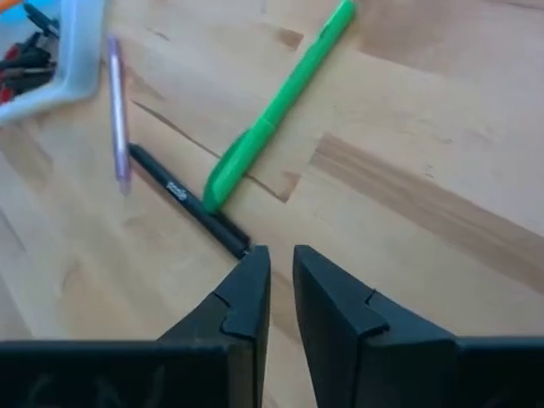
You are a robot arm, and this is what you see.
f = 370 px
- the point at (41, 30) camera distance: 14.9in
- less depth (the point at (229, 88) vs the point at (482, 212)): the point at (482, 212)
- closer one (the point at (492, 171), the point at (39, 285)): the point at (492, 171)
- range the point at (401, 172) to the point at (229, 88): 4.8in
